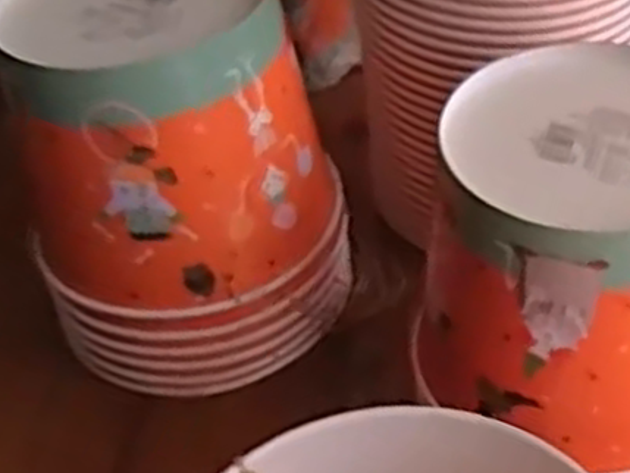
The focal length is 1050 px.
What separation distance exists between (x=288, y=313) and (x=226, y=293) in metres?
0.042

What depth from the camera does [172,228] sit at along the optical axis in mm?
501

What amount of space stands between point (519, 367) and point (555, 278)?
52 millimetres

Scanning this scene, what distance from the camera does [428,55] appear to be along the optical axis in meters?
0.554

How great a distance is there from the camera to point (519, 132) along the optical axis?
1.451 ft

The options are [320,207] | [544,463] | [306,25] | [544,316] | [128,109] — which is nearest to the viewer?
[544,463]

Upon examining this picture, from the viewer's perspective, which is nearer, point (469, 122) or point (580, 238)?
point (580, 238)

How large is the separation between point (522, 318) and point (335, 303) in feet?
0.628

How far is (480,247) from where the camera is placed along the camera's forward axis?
0.418 meters

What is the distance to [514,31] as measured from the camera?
21.37 inches

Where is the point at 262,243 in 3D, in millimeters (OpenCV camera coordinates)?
(-25, 3, 525)

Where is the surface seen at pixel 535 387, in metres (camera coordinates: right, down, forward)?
(0.093, 0.064, 0.437)

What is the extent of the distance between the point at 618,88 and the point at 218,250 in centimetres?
20.3

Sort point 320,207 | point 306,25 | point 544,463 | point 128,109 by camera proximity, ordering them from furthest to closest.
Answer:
point 306,25, point 320,207, point 128,109, point 544,463

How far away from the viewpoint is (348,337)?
1.950ft

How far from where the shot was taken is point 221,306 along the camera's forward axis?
1.746ft

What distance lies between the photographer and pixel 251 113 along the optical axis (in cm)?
48.9

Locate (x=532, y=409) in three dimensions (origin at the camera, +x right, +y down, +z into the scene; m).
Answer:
(0.094, 0.075, 0.449)

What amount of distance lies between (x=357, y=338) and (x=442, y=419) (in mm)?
220

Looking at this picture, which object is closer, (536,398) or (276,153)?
(536,398)

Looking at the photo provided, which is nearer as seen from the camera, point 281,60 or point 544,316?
point 544,316

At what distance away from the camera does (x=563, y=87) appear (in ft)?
1.487

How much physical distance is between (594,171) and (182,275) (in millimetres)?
205
